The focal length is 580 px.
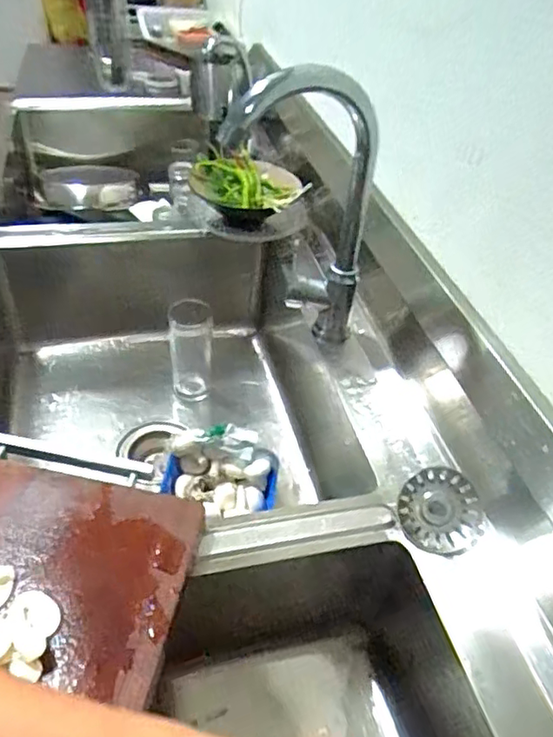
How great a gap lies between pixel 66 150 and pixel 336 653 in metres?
1.19

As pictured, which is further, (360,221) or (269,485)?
(269,485)

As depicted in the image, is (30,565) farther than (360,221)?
No

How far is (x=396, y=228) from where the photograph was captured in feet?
2.21

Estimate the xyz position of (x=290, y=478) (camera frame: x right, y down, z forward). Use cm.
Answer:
(1.9, 14.9, 79.0)

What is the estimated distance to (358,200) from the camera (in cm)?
62.0

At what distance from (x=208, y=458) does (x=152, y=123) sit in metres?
0.90

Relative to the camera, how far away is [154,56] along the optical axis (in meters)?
1.35

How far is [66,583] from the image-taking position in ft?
1.45

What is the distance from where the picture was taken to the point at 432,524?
1.747 feet

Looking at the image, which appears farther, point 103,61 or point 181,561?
point 103,61

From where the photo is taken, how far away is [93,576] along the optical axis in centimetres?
44.7

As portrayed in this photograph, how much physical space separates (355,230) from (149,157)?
893 mm

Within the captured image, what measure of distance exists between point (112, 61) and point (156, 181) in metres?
0.30

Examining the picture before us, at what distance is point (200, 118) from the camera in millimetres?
1276

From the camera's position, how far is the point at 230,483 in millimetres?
728

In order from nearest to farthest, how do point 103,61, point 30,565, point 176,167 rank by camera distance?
point 30,565, point 176,167, point 103,61

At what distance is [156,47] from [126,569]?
4.048 feet

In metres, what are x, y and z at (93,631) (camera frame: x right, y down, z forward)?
(-0.131, 0.189, 0.419)

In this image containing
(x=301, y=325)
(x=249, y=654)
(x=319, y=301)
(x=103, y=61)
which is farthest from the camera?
(x=103, y=61)

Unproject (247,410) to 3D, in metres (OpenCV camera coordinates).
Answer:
(-0.043, 0.062, 0.860)

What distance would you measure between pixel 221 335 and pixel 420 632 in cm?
54.7

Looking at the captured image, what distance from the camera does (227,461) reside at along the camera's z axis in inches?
28.41
